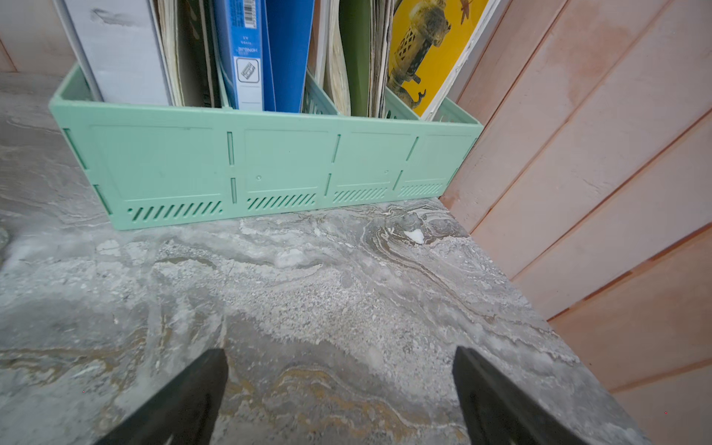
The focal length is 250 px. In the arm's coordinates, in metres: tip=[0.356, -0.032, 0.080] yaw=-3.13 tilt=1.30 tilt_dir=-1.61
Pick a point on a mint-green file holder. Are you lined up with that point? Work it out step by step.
Mint-green file holder: pixel (174, 164)
Going straight down, the gripper lands at: (318, 411)
Gap right in the picture ≈ -0.116 m
Gap up in the picture ≈ 0.108 m
Picture right, in the arm's axes = (cos(yaw), sin(yaw)) = (cos(-3.13), sin(-3.13)) = (-1.000, -0.012)
Picture up, in the arm's axes = (-sin(yaw), cos(yaw)) = (0.012, -1.000)
Move = gap right × picture right + gap up × picture up = -0.116 × (-1.000, -0.012) + 0.108 × (0.012, -1.000) = (0.117, -0.107) m
Goal = tip + move = (0.356, -0.032) + (0.117, -0.107) = (0.473, -0.139) m
Distance to move = √(0.117² + (-0.107)²) = 0.159 m
Lined up (within 0.02 m)? 0.159 ≥ 0.02, so no
